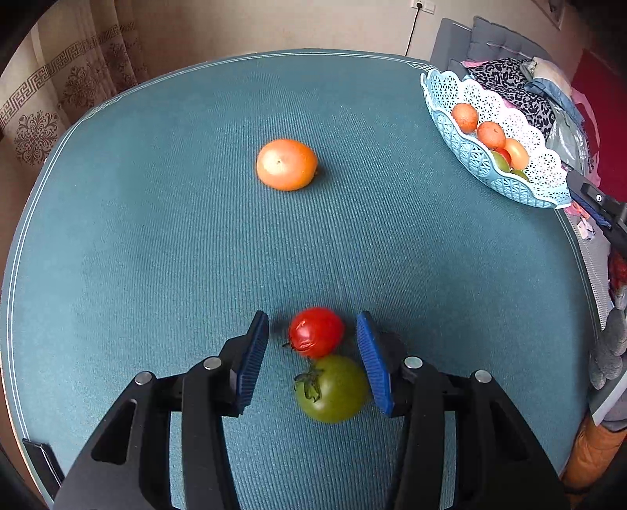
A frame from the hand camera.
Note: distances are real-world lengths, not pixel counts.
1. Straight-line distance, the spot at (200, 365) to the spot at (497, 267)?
The distance is about 21.2 centimetres.
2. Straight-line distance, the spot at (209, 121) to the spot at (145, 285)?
The distance is about 17.3 centimetres.
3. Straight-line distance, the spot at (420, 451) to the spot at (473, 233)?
The distance is about 18.1 centimetres.
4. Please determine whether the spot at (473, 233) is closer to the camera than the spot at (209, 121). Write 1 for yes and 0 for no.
1
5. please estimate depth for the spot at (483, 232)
Close to 16.9 centimetres.
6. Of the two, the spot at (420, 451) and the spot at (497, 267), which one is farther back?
That's the spot at (497, 267).
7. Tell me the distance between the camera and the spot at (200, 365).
Close to 7.4 centimetres.
